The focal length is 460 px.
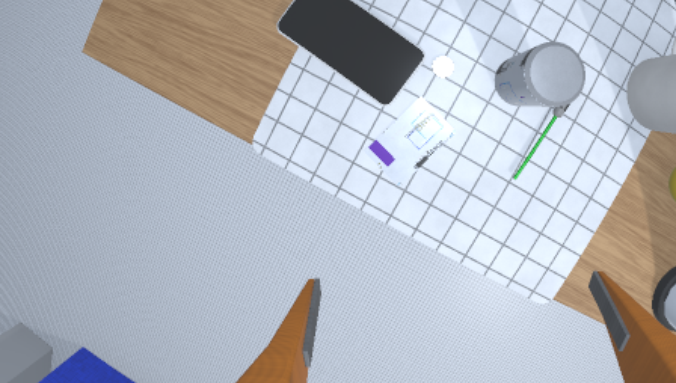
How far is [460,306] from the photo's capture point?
46.65 inches

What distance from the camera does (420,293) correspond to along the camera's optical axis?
3.919ft

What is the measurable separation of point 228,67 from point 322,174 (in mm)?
162

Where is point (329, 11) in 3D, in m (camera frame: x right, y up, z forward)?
(-0.011, 0.191, 0.457)

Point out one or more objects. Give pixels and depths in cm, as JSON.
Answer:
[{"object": "phone", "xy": [350, 41], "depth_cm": 46.0}, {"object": "coin", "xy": [442, 67], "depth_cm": 45.6}, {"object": "card", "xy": [409, 140], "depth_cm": 47.7}, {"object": "can", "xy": [542, 77], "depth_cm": 32.1}, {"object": "screwdriver", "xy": [556, 115], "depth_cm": 43.9}]

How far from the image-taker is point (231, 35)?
0.486m

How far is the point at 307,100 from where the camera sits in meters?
0.487

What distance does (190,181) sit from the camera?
123.5cm

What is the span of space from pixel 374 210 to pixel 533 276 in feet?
0.656

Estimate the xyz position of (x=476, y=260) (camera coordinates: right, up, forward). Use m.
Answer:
(0.154, -0.078, 0.491)

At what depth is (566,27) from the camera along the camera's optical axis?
42.8 cm

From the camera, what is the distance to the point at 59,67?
124.1 centimetres

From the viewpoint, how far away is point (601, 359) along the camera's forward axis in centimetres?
115.3
